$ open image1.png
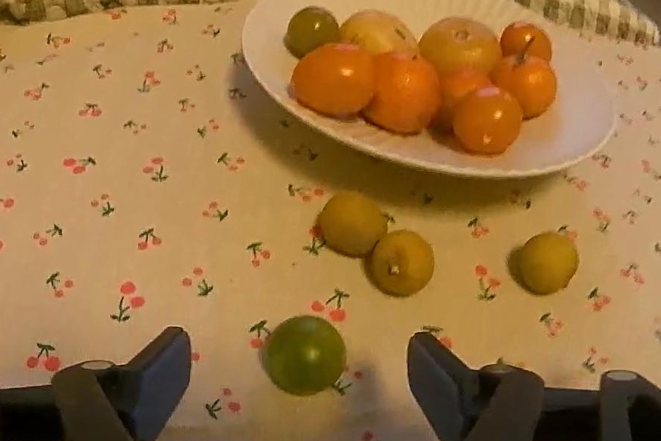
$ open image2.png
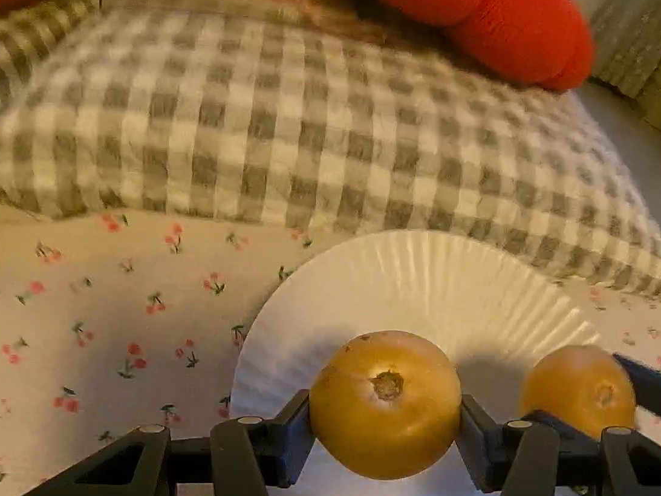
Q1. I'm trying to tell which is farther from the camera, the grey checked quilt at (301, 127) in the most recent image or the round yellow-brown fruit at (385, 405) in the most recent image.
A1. The more distant is the grey checked quilt.

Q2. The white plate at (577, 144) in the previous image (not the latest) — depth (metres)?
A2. The camera is 0.25 metres from the white plate at (577, 144) in the previous image (not the latest).

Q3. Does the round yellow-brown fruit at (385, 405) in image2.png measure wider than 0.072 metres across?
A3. No

